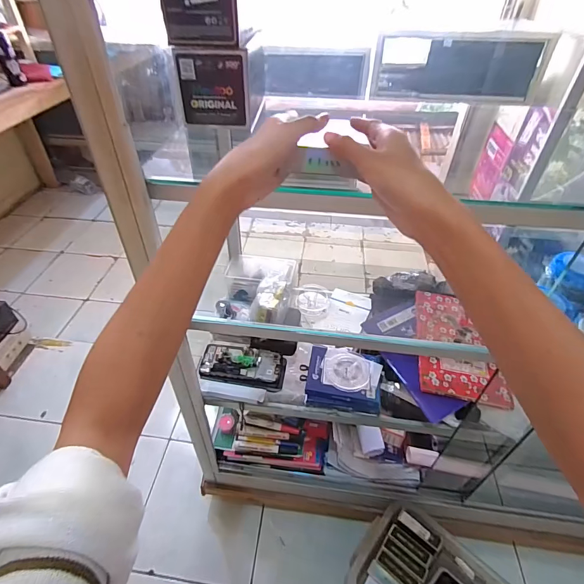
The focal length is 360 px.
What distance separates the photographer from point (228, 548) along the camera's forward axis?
2.829ft

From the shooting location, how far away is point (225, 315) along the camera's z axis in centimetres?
76.0

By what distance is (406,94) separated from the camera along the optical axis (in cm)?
176.0

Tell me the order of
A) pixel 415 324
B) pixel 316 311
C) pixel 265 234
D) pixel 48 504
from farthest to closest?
pixel 265 234 > pixel 316 311 > pixel 415 324 > pixel 48 504

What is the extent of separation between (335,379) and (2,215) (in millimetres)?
1926

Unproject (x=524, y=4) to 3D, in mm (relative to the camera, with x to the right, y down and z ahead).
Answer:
(1125, -1398, 1738)

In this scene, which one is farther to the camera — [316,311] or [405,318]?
[316,311]

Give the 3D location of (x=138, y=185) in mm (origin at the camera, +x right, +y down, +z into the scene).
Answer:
(-157, -108, 357)

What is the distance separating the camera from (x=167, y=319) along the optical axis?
0.903ft

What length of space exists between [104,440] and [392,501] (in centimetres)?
73.9

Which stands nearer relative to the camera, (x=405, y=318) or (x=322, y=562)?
(x=405, y=318)

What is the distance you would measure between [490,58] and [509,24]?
1.542ft

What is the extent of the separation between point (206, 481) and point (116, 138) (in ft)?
2.556

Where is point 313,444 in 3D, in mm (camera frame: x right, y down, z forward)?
(47, 351, 851)

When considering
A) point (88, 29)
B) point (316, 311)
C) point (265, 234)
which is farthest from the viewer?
point (265, 234)

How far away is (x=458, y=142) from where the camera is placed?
2.298m

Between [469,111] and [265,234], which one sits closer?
[265,234]

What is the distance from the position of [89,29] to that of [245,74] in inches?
8.75

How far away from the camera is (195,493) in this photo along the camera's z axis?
94.3cm

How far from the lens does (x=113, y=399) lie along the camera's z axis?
0.838 ft

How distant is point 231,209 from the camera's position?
0.285 metres

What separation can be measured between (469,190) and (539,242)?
0.947 metres

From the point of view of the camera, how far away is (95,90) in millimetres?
288
